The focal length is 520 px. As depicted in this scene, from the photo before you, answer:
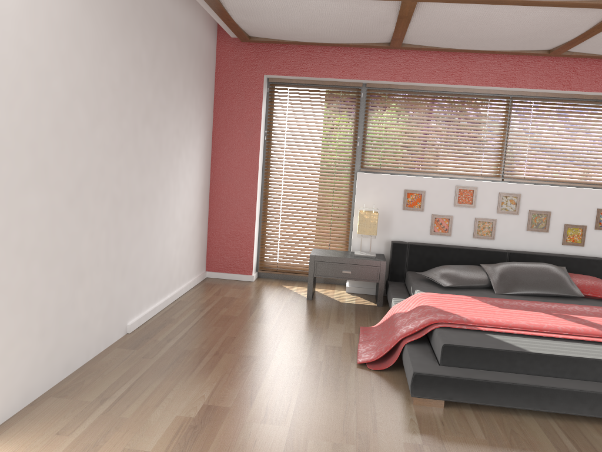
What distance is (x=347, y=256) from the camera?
4.83 m

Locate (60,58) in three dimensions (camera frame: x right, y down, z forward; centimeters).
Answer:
(-118, -82, 256)

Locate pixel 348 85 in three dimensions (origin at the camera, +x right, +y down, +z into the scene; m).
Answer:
(0.48, -1.42, 5.28)

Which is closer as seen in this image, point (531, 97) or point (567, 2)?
point (567, 2)

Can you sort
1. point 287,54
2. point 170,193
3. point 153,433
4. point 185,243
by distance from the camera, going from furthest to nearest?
point 287,54, point 185,243, point 170,193, point 153,433

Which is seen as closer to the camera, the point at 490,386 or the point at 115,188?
the point at 490,386

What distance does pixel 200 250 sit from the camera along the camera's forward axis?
206 inches

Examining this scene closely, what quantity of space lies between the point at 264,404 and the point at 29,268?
1.33 meters

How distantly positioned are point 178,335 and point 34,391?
1.18 metres

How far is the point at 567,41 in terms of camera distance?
4.21m

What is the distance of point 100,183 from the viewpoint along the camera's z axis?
3.07 metres

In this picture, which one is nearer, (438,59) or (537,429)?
(537,429)

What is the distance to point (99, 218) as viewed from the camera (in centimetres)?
308

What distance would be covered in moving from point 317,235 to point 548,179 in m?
2.38

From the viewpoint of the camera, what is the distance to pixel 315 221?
547cm

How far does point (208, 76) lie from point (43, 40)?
8.85 feet

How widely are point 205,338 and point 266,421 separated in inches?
47.9

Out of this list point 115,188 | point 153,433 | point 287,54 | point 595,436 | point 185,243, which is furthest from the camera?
point 287,54

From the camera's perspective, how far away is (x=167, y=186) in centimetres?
416

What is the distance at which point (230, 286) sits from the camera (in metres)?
5.16

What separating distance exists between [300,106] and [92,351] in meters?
3.25

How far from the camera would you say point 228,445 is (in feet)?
7.50

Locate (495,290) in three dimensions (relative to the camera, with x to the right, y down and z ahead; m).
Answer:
(1.59, 0.53, 4.25)
